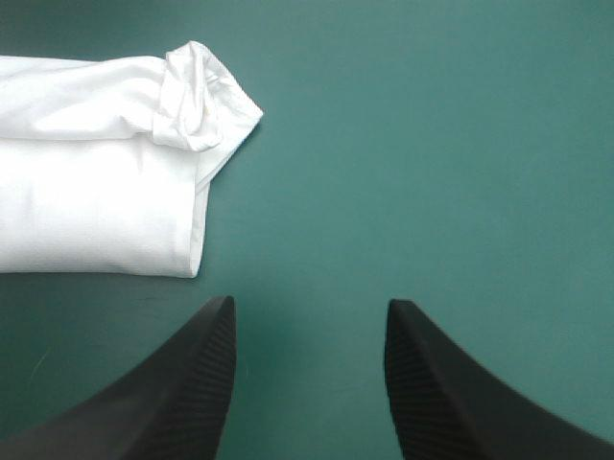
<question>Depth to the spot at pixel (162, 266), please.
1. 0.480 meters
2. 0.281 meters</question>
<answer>2. 0.281 meters</answer>
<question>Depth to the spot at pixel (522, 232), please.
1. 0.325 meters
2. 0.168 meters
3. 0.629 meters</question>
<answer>1. 0.325 meters</answer>
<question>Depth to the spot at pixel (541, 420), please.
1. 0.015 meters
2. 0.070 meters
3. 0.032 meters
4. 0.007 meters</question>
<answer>2. 0.070 meters</answer>
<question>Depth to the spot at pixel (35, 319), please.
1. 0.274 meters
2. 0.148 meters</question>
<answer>1. 0.274 meters</answer>
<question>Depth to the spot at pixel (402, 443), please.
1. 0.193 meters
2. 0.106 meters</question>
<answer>2. 0.106 meters</answer>
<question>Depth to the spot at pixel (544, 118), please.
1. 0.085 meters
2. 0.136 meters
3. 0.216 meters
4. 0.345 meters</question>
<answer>4. 0.345 meters</answer>
